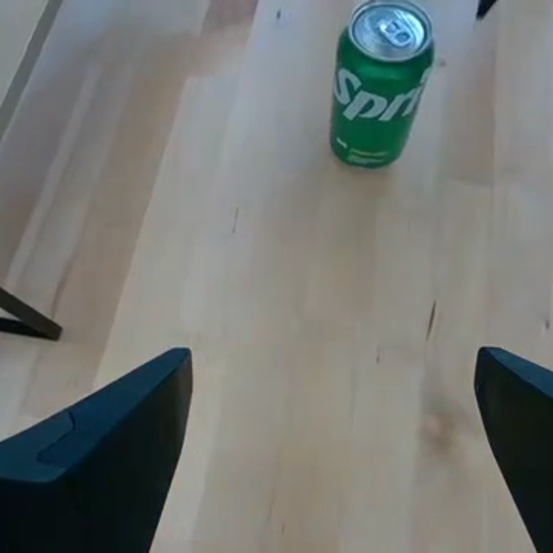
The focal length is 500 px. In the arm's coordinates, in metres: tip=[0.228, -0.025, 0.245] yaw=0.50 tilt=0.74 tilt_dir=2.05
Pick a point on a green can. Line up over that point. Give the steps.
Green can: at (383, 85)
Where the gripper would land: (291, 447)
Gap right in the image ≈ 0.058 m
Gap up in the image ≈ 0.219 m
Image right, in the arm's axes = (cos(yaw), sin(yaw)) = (cos(0.50), sin(0.50)) = (0.878, 0.479)
Image up, in the arm's axes = (-sin(yaw), cos(yaw)) = (-0.479, 0.878)
Move = gap right * image right + gap up * image up = 0.058 * (0.878, 0.479) + 0.219 * (-0.479, 0.878) = (-0.054, 0.220) m
Target = tip + move = (0.228, -0.025) + (-0.054, 0.220) = (0.174, 0.195) m
Length of the move = sqrt((-0.054)^2 + 0.220^2) = 0.227 m
Lined up to begin with (within 0.02 m)? 0.227 >= 0.02, so no
